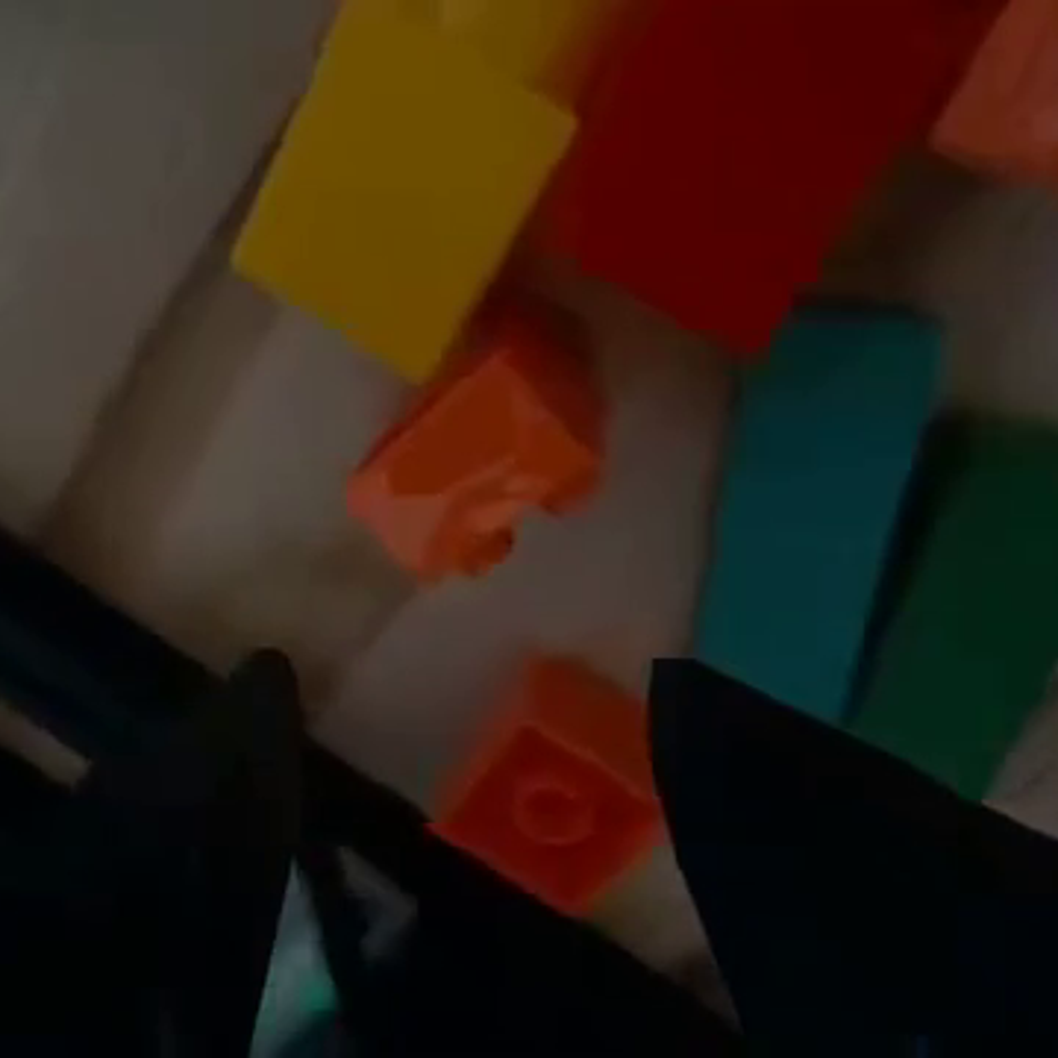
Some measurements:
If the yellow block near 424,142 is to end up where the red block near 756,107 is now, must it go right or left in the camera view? Right
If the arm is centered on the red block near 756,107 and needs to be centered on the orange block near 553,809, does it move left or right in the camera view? Left
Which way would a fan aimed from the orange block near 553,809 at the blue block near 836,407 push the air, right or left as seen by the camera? Right
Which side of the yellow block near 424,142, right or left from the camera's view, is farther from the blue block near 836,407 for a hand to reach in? Left
